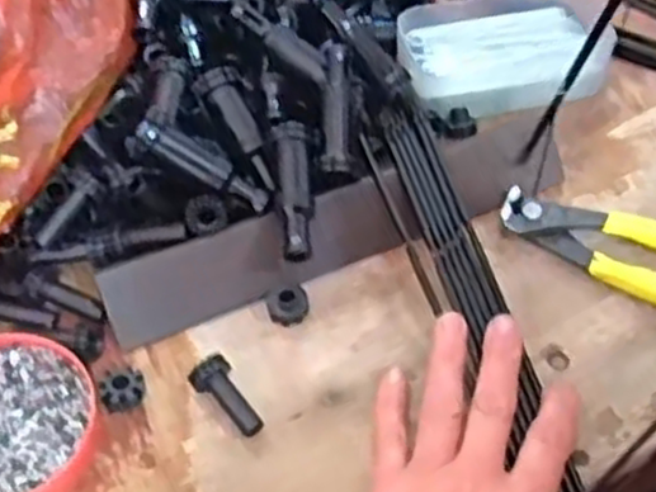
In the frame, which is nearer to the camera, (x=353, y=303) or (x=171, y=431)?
(x=171, y=431)

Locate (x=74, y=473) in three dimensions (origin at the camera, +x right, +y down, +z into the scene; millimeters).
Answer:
(-102, 93, 401)

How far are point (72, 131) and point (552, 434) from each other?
0.845 ft

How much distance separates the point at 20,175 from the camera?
0.442 m

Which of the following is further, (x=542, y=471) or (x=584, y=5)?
(x=584, y=5)

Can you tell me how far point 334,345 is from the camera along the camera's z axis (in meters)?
0.445

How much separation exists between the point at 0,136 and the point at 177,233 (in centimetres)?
8.6

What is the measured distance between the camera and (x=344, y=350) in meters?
0.443

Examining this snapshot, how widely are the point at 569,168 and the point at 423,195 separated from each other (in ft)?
0.331

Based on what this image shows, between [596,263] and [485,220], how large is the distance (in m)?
0.060

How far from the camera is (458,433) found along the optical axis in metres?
0.382

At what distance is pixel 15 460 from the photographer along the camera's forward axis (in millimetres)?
399

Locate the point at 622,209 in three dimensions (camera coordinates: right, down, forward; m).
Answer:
(0.157, -0.020, 0.493)

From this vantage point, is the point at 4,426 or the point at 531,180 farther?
the point at 531,180

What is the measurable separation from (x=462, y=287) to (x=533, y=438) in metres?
0.088

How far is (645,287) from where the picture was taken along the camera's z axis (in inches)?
17.67

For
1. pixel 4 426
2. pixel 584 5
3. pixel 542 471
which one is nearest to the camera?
pixel 542 471

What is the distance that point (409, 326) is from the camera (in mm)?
450

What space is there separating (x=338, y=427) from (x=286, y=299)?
0.068m

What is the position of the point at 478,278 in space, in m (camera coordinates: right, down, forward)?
(0.072, 0.015, 0.443)

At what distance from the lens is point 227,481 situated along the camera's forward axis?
1.319 feet

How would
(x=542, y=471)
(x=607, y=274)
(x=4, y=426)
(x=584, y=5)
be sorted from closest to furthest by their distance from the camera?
(x=542, y=471) < (x=4, y=426) < (x=607, y=274) < (x=584, y=5)

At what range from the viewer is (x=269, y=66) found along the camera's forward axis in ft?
1.656
